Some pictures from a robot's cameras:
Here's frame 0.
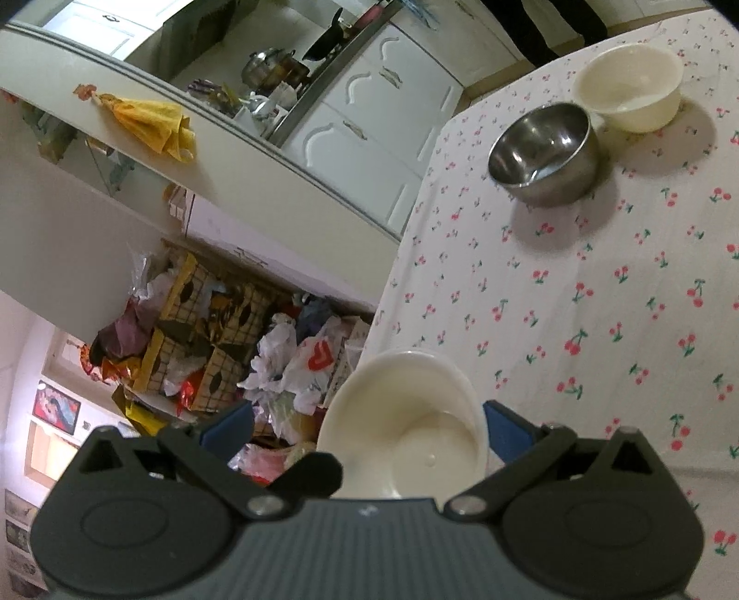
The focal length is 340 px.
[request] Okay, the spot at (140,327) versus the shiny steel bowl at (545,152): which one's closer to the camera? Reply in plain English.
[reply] The shiny steel bowl at (545,152), by the look of it.
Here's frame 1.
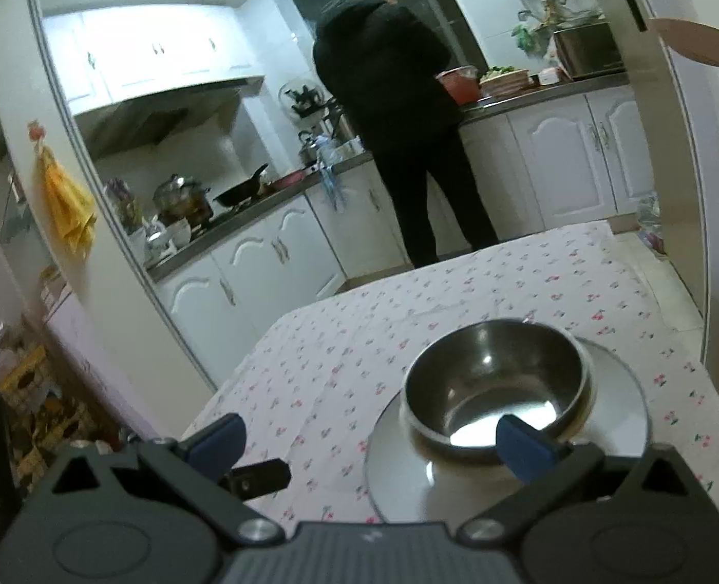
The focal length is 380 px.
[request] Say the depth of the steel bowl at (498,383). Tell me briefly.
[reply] About 21.2 centimetres from the camera.
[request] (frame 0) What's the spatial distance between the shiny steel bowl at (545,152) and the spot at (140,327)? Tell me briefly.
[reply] It's about 128.5 centimetres.
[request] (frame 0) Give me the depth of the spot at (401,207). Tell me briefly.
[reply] The depth is 131.3 centimetres.
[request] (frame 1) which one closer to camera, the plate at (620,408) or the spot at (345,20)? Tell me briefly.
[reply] The closer one is the plate at (620,408).
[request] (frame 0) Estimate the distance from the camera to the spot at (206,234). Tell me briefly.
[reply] The camera is 103.0 centimetres from the spot at (206,234).
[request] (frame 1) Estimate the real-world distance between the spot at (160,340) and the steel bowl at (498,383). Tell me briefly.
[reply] About 97.2 centimetres, straight-line.
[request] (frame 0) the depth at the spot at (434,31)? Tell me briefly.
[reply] Around 122.0 centimetres.
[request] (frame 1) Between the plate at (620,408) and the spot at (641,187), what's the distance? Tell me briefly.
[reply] 166.9 centimetres or so.
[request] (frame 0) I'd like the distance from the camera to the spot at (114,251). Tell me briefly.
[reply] Somewhere near 109.3 centimetres.
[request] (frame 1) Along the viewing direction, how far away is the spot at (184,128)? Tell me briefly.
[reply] Somewhere near 186.9 centimetres.
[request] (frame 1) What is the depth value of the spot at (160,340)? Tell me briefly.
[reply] 95.0 centimetres.
